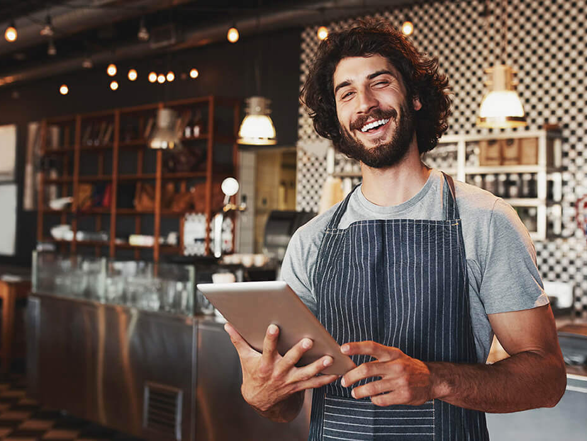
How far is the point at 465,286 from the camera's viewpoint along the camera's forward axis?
146cm

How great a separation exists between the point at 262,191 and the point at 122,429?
3634mm

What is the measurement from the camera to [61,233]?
27.9 ft

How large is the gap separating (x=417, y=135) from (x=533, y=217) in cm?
361

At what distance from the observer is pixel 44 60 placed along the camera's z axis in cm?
909

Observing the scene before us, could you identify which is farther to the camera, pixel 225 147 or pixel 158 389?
pixel 225 147

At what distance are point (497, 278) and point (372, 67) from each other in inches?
23.2

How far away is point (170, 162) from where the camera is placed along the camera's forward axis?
7.40 meters

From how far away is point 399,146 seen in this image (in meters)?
1.53

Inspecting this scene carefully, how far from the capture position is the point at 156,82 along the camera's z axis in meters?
8.10

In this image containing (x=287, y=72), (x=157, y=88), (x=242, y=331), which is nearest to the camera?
(x=242, y=331)

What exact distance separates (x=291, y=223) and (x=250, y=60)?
2.94 m

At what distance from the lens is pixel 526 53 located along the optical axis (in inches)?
204

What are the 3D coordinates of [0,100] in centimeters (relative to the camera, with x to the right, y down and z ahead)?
(-460, -189, 1056)

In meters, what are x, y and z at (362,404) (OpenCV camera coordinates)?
(0.16, 0.43, 1.52)

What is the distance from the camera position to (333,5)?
18.3 ft

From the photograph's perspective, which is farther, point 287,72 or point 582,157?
point 287,72

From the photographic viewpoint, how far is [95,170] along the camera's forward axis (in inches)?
352

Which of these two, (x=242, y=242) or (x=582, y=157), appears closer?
(x=582, y=157)

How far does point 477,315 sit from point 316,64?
815 millimetres

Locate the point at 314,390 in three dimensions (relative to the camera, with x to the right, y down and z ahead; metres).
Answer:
(0.05, 0.42, 1.61)

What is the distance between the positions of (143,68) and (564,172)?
550cm

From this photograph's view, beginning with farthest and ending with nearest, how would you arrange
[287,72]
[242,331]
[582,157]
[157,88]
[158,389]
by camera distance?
[157,88] > [287,72] > [582,157] > [158,389] > [242,331]
